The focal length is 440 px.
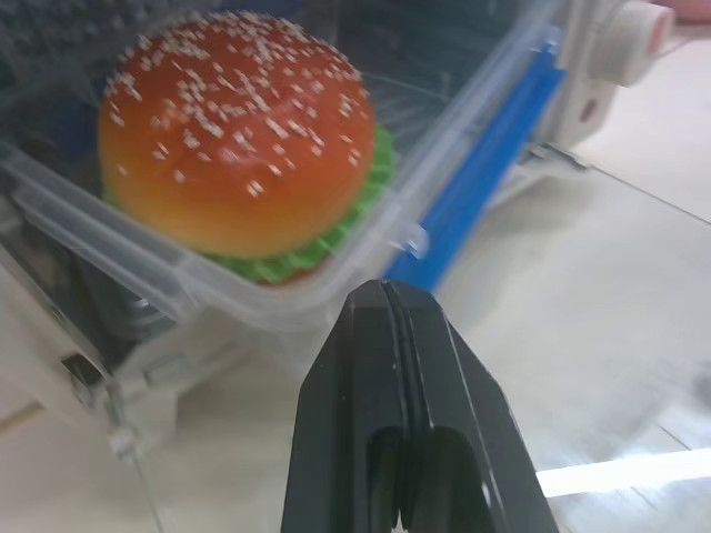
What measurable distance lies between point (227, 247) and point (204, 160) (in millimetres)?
26

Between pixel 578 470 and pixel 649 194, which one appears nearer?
pixel 578 470

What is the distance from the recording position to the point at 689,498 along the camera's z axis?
151 mm

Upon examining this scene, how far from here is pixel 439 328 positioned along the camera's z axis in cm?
7.2

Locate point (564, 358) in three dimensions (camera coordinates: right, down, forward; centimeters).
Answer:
(9.3, 4.0, 19.3)

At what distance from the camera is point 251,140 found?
0.13m

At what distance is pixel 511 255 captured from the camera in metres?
0.24

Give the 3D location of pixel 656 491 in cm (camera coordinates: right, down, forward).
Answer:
(10.7, 8.0, 15.4)

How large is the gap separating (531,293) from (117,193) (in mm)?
186

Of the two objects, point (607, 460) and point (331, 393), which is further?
point (607, 460)

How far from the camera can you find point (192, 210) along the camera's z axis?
127 mm

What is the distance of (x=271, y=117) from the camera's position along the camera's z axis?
13.7 cm

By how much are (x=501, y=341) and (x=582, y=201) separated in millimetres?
117

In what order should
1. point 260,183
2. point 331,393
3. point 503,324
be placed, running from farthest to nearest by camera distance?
point 503,324
point 260,183
point 331,393

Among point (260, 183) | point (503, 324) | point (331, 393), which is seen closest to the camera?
point (331, 393)

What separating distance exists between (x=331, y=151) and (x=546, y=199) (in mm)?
174

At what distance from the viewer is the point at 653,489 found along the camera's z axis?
0.15 m

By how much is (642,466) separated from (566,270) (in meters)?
0.10

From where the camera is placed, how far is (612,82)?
0.728 feet

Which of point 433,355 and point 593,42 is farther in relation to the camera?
point 593,42

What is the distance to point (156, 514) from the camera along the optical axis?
167 millimetres

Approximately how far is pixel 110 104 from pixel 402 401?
137mm

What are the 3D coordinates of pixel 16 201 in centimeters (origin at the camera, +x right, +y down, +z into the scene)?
(-9.7, -1.9, 12.4)
